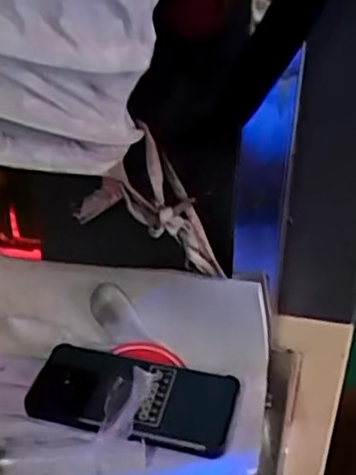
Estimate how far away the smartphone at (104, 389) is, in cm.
56.1
